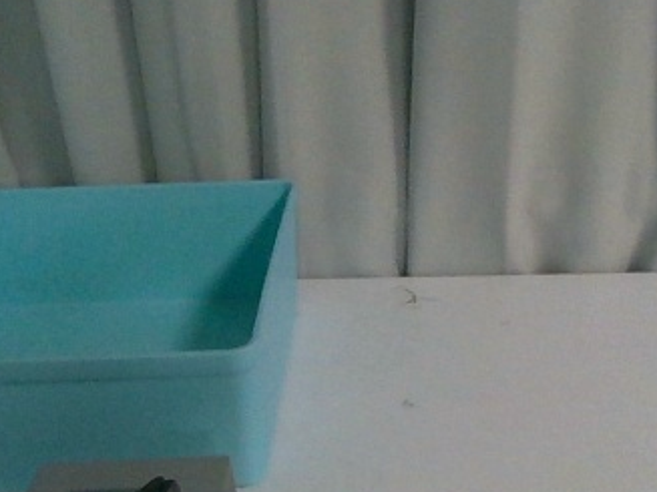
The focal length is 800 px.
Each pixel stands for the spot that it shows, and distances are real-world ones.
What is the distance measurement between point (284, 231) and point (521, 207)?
0.207 m

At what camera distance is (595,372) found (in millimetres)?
553

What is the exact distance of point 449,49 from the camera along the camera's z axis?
1.889 feet

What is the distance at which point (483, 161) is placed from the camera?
623mm

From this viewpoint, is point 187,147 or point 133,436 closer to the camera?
point 133,436

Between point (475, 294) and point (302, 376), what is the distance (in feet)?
0.573

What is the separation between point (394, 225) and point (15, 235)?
0.994ft

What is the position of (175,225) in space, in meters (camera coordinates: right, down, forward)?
(-0.118, -0.015, 0.644)

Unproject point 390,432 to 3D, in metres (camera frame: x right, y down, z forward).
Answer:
(0.041, 0.122, 0.512)

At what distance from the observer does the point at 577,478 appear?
0.457m

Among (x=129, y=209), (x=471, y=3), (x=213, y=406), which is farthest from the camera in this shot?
(x=129, y=209)

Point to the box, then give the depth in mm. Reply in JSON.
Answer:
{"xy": [27, 336], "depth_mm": 641}

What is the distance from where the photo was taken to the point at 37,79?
0.639 metres

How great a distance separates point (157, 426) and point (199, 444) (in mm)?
26

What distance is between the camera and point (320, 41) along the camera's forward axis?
592 mm

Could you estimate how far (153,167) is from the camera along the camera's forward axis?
2.189 ft

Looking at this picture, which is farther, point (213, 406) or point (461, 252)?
point (461, 252)

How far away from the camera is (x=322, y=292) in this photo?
26.78 inches
